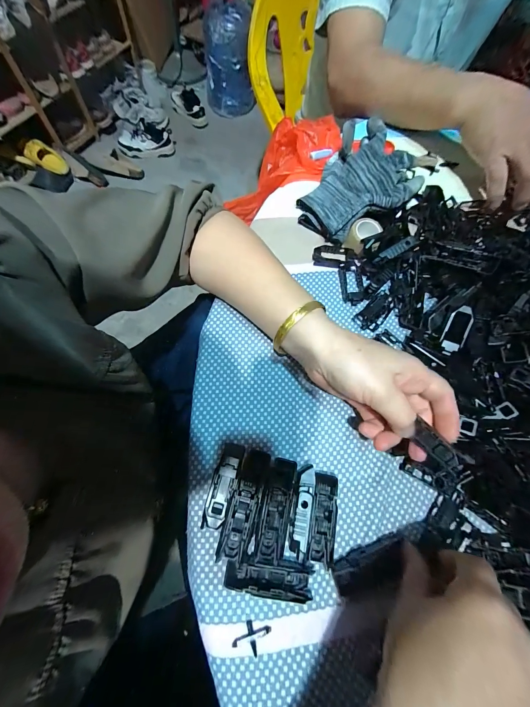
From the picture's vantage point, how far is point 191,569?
8.65 inches

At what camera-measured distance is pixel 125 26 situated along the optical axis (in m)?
1.630

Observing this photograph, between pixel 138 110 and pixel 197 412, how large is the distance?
213.2 centimetres

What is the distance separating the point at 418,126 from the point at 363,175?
176 mm

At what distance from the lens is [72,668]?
18.8 centimetres

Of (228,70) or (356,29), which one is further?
(228,70)

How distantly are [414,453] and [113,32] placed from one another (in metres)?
2.707

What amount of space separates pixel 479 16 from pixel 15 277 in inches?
35.59

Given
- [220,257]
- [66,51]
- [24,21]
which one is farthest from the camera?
[66,51]

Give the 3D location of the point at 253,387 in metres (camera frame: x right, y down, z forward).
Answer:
(-0.011, 0.033, 0.270)

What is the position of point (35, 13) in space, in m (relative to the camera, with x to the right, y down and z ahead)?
(-0.976, -1.448, 1.178)

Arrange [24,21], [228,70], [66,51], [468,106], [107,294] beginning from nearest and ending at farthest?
[107,294], [468,106], [24,21], [66,51], [228,70]

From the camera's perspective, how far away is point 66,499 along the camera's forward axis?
22.0 cm

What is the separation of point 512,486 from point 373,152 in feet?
1.212

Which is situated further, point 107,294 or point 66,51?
point 66,51

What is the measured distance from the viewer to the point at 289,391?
10.64 inches

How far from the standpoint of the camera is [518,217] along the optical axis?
36.3 cm

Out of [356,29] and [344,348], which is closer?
[344,348]

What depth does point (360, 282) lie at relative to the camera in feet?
1.060

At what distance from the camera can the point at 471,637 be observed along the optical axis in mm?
139

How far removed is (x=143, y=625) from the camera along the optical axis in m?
0.319

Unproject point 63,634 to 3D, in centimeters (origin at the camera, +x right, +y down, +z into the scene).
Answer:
(-13.5, 18.8, 18.5)

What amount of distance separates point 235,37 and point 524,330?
2097mm
